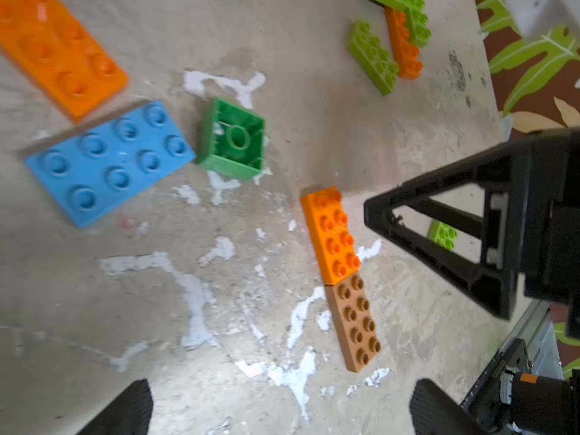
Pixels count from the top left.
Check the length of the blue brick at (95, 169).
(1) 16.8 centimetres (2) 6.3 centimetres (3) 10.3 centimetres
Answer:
2
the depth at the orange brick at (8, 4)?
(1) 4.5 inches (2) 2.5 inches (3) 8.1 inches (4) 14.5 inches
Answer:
1
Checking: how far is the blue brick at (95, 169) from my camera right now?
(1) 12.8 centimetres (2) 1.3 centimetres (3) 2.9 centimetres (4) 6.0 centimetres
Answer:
1
